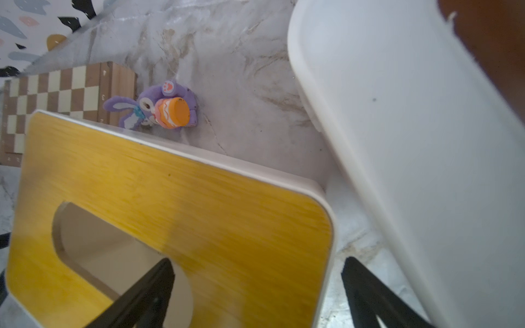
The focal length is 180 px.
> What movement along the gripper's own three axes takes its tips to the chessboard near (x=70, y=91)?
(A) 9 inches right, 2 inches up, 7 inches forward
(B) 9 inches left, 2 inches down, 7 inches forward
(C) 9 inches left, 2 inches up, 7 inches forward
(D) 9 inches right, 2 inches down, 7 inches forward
C
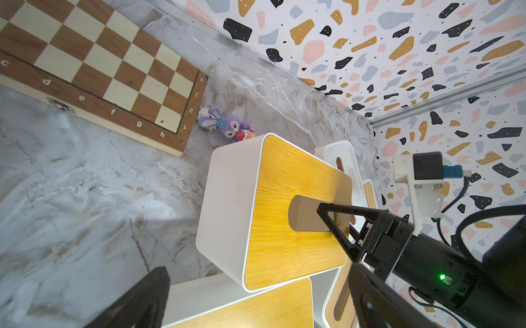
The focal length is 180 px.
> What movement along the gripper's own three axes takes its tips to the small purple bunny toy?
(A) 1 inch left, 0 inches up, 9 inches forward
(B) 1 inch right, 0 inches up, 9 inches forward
A
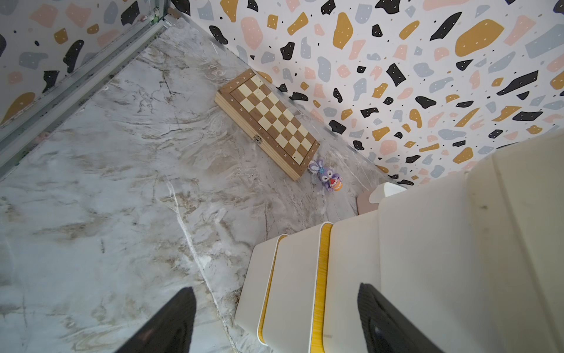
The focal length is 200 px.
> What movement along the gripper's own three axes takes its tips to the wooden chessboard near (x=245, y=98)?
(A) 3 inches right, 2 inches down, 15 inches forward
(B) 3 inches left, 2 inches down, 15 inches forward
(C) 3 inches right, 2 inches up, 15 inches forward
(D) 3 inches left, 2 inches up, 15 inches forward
D
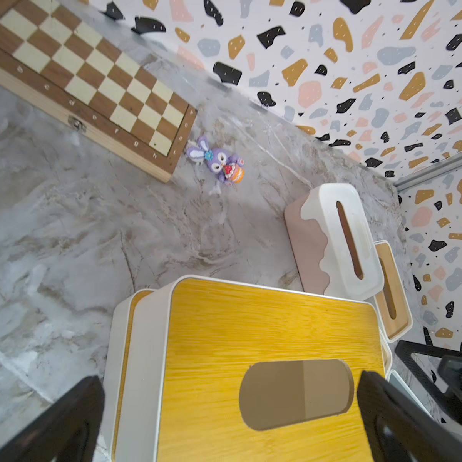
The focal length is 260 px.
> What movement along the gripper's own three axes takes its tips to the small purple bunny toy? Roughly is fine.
0 inches left, 0 inches up, 14 inches forward
